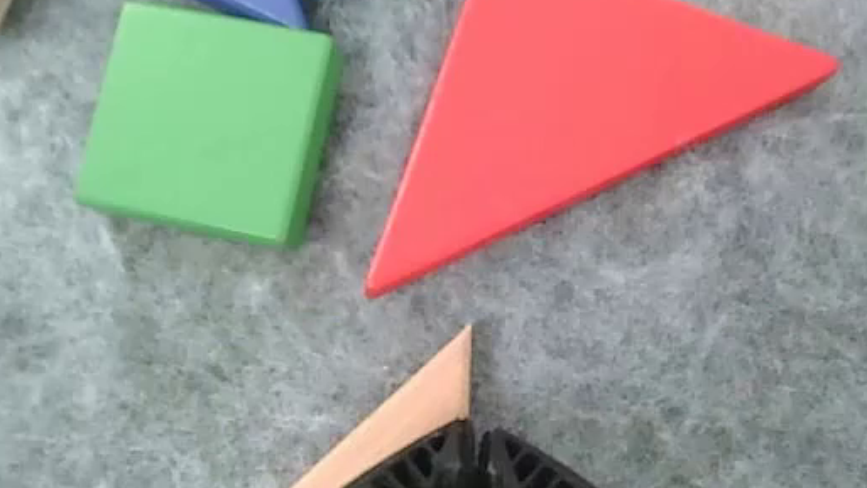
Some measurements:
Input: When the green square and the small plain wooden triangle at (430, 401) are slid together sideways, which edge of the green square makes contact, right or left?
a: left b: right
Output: b
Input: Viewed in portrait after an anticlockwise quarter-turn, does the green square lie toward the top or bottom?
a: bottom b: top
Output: a
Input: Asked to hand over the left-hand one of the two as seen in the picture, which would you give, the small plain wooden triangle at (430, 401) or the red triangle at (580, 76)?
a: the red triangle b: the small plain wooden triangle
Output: b
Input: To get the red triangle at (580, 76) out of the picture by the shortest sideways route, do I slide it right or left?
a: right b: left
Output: a
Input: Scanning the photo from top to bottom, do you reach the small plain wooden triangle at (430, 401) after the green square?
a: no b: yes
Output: b
